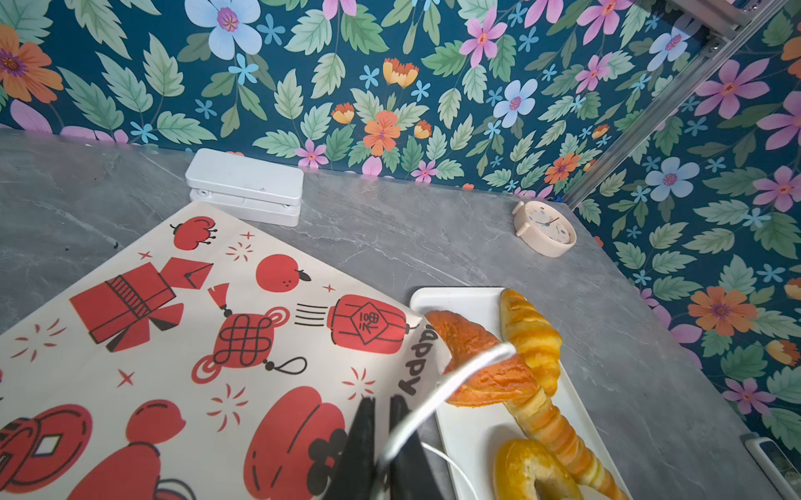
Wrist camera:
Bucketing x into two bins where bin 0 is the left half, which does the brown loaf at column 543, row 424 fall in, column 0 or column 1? column 1
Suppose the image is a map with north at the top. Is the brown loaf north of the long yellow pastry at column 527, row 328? no
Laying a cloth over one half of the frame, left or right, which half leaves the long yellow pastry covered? right
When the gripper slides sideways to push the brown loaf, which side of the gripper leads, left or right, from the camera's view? right
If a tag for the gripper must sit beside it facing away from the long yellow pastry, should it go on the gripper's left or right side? left
